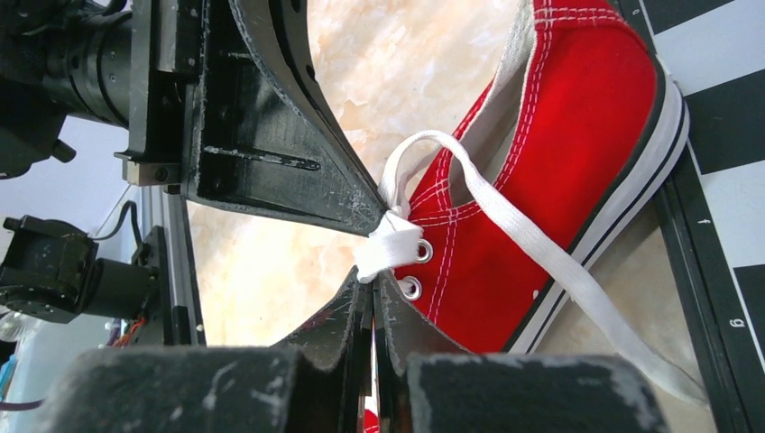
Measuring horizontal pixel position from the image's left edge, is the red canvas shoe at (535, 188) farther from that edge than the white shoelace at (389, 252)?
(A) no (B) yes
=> (B)
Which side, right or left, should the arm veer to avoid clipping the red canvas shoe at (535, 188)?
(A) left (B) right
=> (A)
